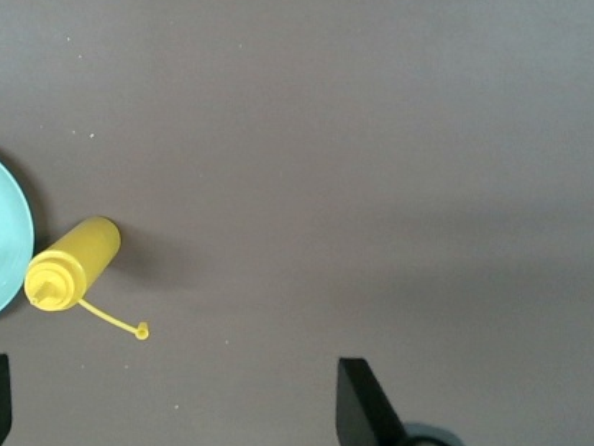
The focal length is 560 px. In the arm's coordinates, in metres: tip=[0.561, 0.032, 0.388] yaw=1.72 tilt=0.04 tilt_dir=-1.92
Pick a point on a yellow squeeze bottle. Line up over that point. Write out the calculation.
Yellow squeeze bottle: pixel (66, 266)
Going straight down, the gripper lands at: (216, 190)
Gap right in the image ≈ -0.107 m
Gap up in the image ≈ -0.038 m
Image right, in the arm's axes = (cos(yaw), sin(yaw)) = (cos(1.72), sin(1.72)) = (-0.149, 0.989)
Image up, in the arm's axes = (-sin(yaw), cos(yaw)) = (-0.989, -0.149)
Move = gap right · image right + gap up · image up = -0.107 · (-0.149, 0.989) + (-0.038) · (-0.989, -0.149) = (0.054, -0.100) m
New position = tip + move = (0.561, 0.032) + (0.054, -0.100) = (0.615, -0.068) m
Length of the move = √(0.054² + (-0.100)²) = 0.114 m
Lined up before the move (within 0.02 m)? 0.114 ≥ 0.02, so no
